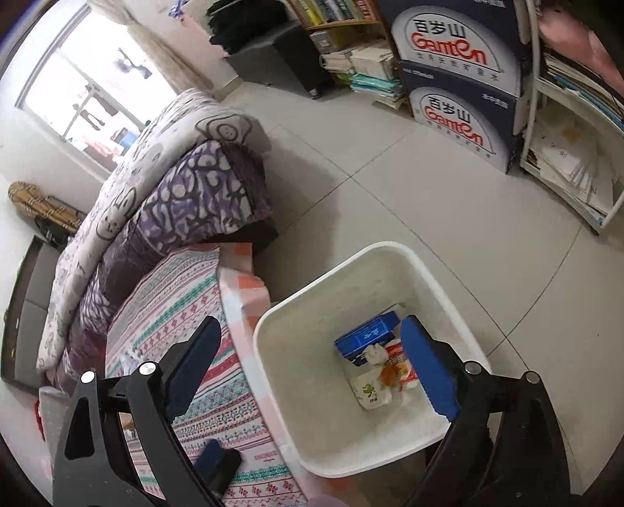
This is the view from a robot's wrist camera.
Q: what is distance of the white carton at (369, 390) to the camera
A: 40.4 cm
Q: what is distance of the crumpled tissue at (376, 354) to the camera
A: 42.0 cm
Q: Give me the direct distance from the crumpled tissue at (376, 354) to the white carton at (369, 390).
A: 7.5 cm
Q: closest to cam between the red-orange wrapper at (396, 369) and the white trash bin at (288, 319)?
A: the white trash bin
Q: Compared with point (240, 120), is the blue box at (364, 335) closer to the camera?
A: yes
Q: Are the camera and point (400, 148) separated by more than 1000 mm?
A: no
